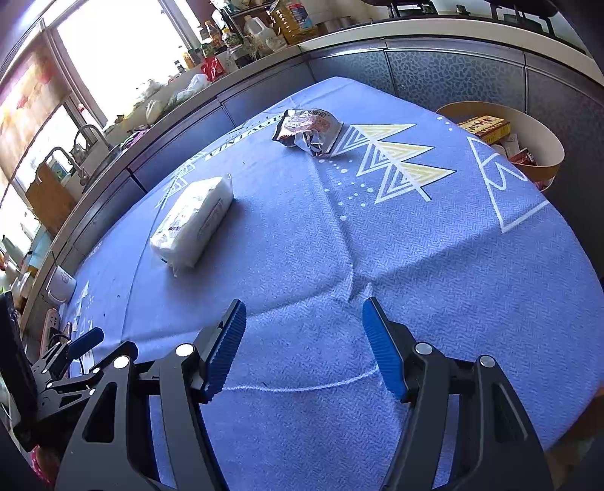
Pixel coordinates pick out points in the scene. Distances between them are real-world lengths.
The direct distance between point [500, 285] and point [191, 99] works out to 843 millimetres.
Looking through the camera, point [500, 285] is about 94 millimetres away.
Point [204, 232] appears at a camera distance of 205 millimetres.
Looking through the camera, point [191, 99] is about 577 millimetres away.
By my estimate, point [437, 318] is 104 millimetres from the camera.
